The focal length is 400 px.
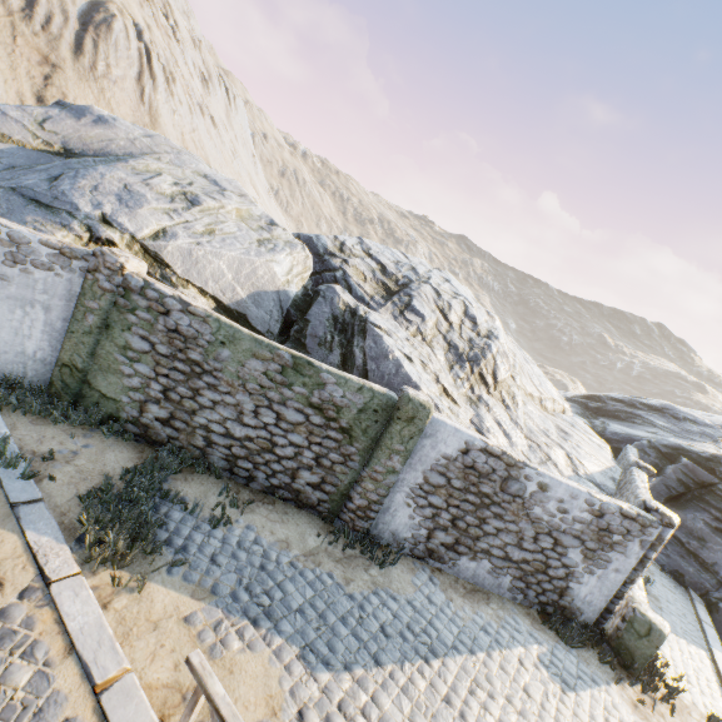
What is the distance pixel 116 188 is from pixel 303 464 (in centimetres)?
789

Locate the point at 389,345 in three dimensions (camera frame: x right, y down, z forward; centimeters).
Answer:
(77, -41, 1047)

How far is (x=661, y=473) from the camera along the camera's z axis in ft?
56.1

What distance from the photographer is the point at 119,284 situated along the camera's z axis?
746cm

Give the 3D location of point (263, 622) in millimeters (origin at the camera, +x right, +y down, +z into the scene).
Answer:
(-1368, 3683, 5776)

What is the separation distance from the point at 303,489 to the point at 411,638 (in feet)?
10.6

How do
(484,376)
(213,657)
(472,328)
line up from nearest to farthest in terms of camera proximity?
(213,657) < (484,376) < (472,328)

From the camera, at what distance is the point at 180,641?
16.6 feet

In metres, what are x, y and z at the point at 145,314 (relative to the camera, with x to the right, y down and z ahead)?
(-4.04, -0.88, 7.60)

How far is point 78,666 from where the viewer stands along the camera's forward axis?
4.39 meters

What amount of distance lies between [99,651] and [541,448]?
504 inches

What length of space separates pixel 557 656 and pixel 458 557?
245 cm

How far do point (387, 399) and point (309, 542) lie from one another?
10.0ft

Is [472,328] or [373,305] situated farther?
[472,328]

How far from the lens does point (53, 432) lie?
288 inches

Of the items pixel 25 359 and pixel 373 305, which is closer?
pixel 25 359

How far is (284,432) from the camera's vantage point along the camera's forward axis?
8.08m

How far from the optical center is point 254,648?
5.38 metres

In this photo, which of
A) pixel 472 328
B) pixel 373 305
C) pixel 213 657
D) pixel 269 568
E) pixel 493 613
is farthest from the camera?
pixel 472 328

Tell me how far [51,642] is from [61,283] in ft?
19.2

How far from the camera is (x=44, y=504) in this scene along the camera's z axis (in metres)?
5.87

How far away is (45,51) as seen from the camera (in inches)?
972

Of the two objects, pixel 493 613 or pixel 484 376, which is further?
pixel 484 376
